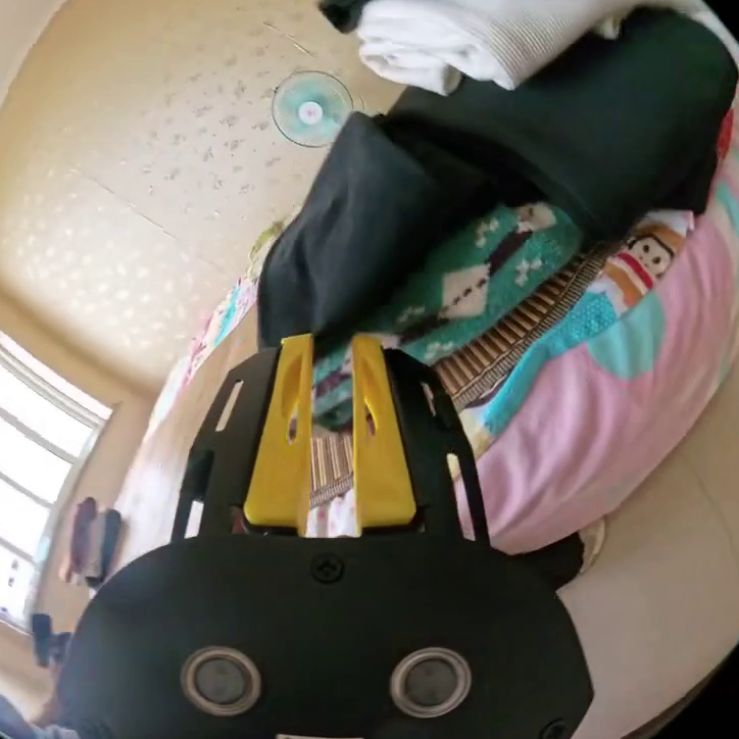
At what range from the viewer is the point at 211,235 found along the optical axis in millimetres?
1366

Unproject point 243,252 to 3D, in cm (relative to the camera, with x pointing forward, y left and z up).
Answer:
(147.2, 72.3, 68.1)

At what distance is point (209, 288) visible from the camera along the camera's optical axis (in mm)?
1545

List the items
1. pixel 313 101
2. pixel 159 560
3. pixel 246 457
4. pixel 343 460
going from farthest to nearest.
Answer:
pixel 313 101
pixel 343 460
pixel 246 457
pixel 159 560

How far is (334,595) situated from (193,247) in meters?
1.843

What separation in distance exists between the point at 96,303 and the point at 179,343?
712mm

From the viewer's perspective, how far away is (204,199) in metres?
1.236

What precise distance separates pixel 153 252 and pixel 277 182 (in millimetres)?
877

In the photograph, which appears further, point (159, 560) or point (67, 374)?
point (67, 374)

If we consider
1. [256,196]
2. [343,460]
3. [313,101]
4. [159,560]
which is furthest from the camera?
[256,196]

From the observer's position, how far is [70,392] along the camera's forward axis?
1.418m

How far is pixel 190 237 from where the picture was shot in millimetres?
1338

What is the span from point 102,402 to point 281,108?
2285mm

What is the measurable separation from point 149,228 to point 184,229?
0.236 m

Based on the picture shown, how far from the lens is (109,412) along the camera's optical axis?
1.598m

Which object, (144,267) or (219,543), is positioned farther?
(144,267)

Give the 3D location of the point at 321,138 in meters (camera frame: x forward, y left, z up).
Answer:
(1.036, 0.186, 1.052)

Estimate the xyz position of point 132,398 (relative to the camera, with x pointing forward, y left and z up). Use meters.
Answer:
(1.782, 1.879, -0.269)

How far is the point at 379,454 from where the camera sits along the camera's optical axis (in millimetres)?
75

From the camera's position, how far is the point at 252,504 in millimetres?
60

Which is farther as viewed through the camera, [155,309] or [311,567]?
[155,309]

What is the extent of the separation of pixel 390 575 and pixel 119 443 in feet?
7.743

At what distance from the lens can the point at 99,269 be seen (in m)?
1.255
